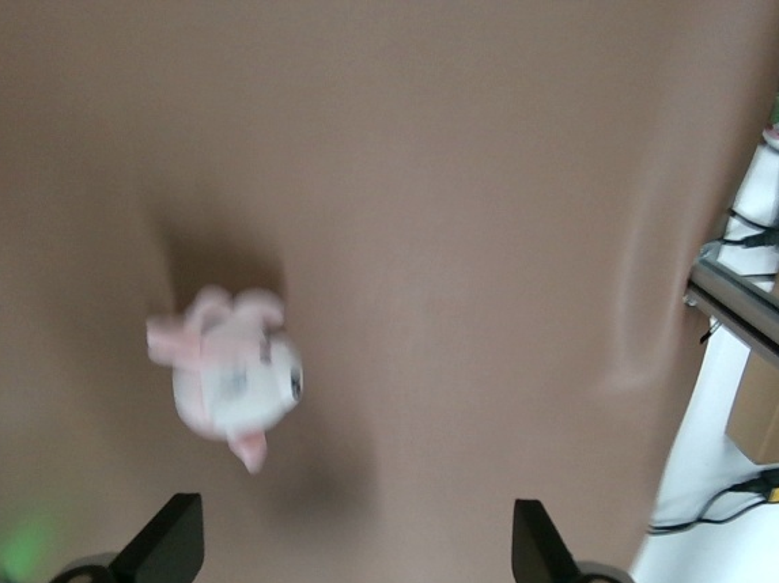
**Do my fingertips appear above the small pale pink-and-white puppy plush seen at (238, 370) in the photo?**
Nope

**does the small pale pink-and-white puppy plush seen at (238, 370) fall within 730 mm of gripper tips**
Yep

